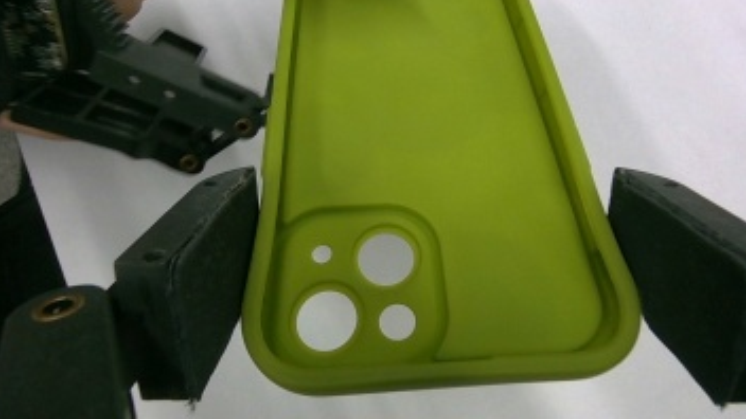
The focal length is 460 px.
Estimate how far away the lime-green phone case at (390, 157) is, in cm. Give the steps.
True span ≈ 6.5 cm
Opposite edges: (265, 157), (583, 157)
Apparent span = 583 − 265 = 318 px
Depth = focal length × true span / apparent span = 460 × 6.5 / 318 = 9.4 cm
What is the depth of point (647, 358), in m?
0.191
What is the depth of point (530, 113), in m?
0.110
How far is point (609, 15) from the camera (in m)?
0.236
